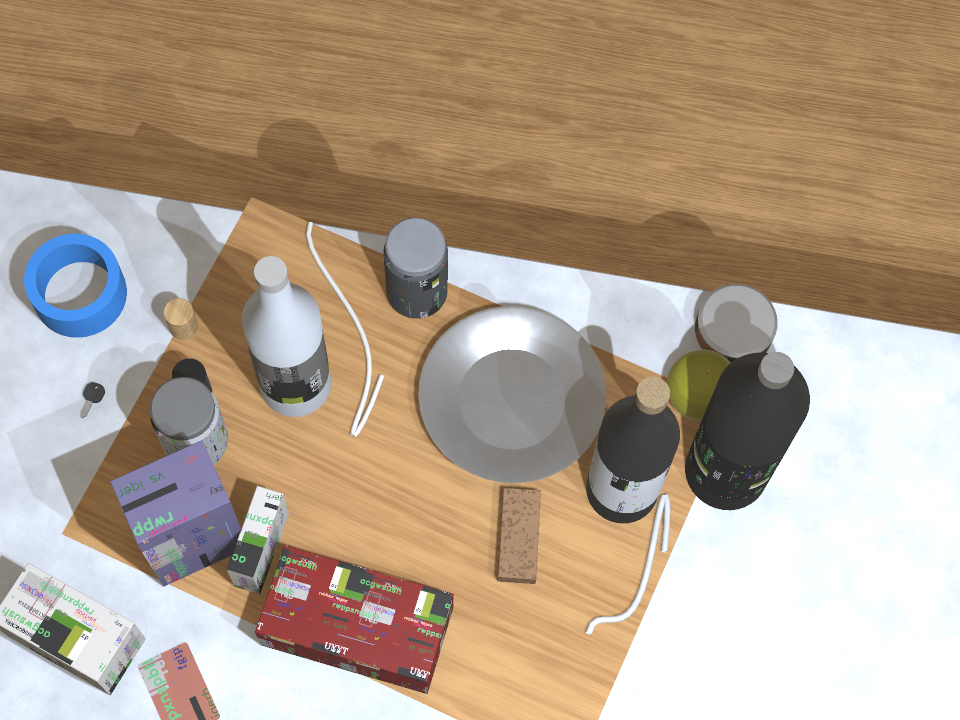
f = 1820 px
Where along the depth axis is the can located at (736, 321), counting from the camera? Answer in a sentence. It's roughly 1.94 m from the lens.
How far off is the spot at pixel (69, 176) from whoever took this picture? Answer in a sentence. It's about 2.69 m away.
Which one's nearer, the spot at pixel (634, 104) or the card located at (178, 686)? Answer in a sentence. The nearer one is the card located at (178, 686).
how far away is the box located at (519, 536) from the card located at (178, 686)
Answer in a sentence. That's roughly 0.37 m.
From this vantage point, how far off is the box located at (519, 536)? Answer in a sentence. It's roughly 1.87 m from the lens.
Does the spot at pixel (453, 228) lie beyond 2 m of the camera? yes
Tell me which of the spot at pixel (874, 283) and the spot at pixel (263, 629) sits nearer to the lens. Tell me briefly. The spot at pixel (263, 629), by the look of it.
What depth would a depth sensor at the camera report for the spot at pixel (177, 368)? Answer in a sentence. That's 1.88 m.
